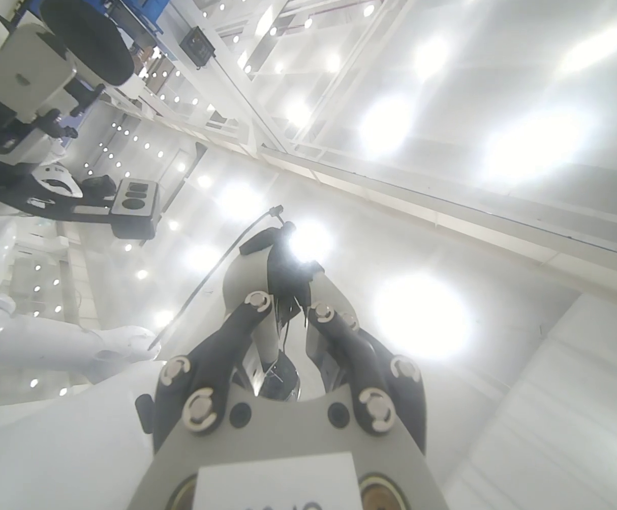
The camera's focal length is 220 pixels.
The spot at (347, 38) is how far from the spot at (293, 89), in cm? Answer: 114.9 centimetres
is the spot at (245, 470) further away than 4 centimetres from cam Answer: yes
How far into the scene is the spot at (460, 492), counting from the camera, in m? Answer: 1.307 metres
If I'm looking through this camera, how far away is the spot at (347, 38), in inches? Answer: 151.7 inches
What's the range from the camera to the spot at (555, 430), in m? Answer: 1.268 metres
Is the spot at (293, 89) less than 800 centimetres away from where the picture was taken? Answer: yes
